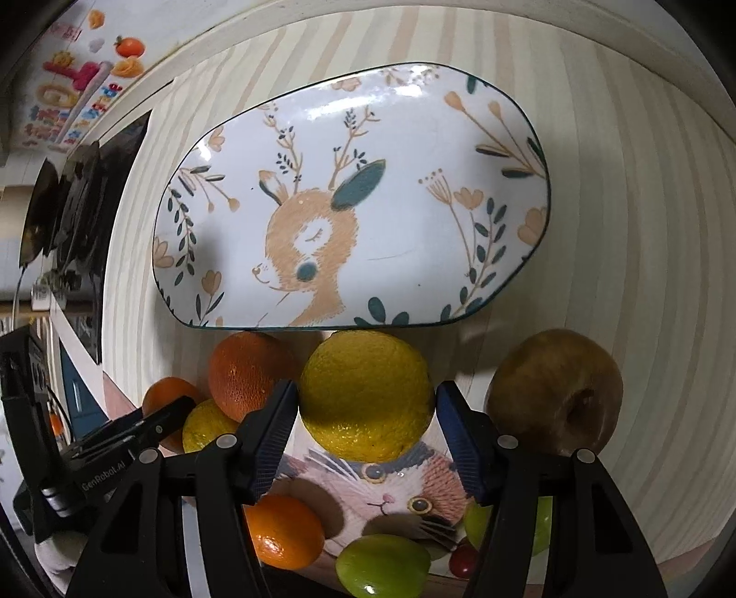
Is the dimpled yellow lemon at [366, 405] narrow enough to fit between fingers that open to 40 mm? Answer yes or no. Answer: no
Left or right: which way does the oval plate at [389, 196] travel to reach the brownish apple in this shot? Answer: right
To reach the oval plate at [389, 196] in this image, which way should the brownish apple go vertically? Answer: up
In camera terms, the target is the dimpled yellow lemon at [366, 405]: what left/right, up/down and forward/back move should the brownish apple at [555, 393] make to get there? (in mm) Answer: 67 left, 6 down, 20 forward
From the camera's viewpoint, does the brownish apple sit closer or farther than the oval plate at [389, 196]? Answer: closer
